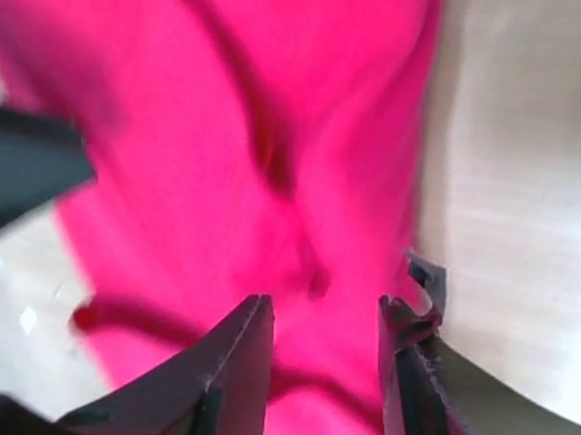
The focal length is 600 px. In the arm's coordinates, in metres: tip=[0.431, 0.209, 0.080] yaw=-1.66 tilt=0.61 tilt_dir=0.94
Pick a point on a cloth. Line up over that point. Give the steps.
Cloth: pixel (228, 22)
Going straight down, the gripper lands at: (410, 214)
Gap right in the picture ≈ -0.059 m
Gap up in the picture ≈ 0.053 m
Picture right, in the arm's axes = (cos(yaw), sin(yaw)) = (cos(-1.66), sin(-1.66)) = (-0.089, -0.996)
Picture up, in the arm's axes = (-sin(yaw), cos(yaw)) = (0.996, -0.089)
Move = gap right × picture right + gap up × picture up = -0.059 × (-0.089, -0.996) + 0.053 × (0.996, -0.089) = (0.058, 0.054) m
Target = tip + move = (0.431, 0.209) + (0.058, 0.054) = (0.489, 0.263) m
Length of the move = √(0.058² + 0.054²) = 0.079 m
Lined up already (within 0.02 m)? 0.079 ≥ 0.02, so no
